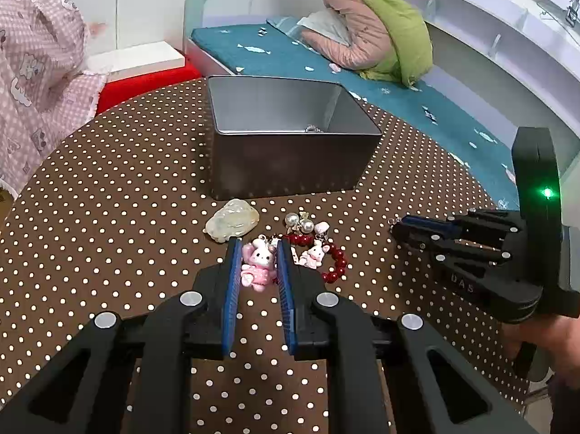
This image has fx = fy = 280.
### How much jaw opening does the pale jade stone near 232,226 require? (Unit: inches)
1.1 in or so.

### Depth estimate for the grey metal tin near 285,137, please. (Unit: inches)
Roughly 7.8 in.

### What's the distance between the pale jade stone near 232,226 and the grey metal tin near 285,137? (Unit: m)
Somewhere around 0.076 m.

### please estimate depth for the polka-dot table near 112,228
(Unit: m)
0.192 m or so.

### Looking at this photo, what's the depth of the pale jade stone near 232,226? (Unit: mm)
Estimated at 204 mm.

